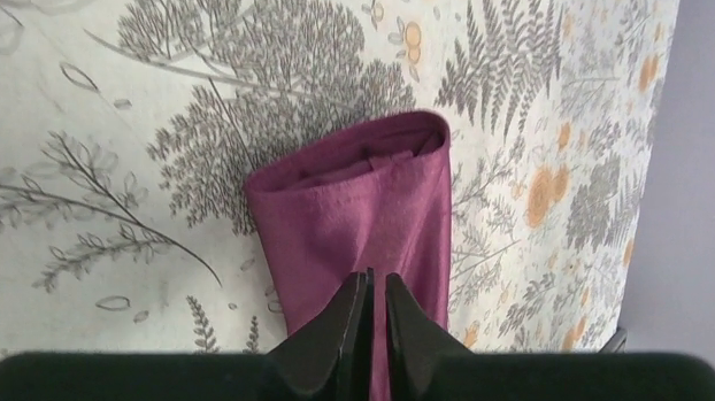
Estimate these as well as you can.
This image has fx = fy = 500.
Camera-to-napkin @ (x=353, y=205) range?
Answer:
0.154 m
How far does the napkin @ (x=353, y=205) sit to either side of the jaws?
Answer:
left by 0.007 m
